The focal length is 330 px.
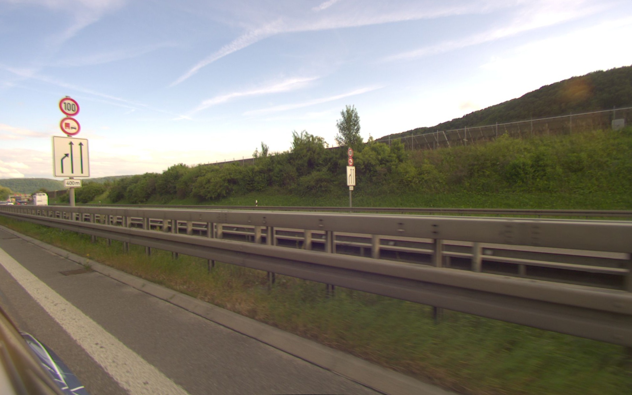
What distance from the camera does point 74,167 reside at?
1354cm

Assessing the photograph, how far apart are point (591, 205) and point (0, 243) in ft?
94.4

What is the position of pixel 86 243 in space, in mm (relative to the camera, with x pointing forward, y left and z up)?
(10236, 7001, -1431)

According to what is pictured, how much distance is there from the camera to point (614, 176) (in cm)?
1977

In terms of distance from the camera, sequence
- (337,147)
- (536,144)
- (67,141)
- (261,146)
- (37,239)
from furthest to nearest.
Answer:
(261,146) → (337,147) → (536,144) → (67,141) → (37,239)

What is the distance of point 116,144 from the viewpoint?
14.3 meters

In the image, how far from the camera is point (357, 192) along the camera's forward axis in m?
31.3

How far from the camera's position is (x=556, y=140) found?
25.0 m

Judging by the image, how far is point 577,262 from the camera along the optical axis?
331 cm

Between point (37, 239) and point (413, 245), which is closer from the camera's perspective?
point (413, 245)

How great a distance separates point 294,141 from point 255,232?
36.4m

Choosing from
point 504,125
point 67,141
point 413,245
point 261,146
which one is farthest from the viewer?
point 261,146

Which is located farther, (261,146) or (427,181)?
(261,146)

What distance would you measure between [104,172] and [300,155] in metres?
26.2

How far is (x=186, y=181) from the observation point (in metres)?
50.2

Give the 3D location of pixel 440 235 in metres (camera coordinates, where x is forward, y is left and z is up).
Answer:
(2.90, -1.14, -0.34)

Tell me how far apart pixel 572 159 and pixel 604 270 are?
2323 cm

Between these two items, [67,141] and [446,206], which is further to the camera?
[446,206]

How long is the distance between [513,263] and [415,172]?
25315 millimetres

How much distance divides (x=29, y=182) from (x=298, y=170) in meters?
28.2

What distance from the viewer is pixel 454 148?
1192 inches

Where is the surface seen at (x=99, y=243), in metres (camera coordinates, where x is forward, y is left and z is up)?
(10.00, 6.45, -1.38)

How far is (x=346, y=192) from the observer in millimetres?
32104
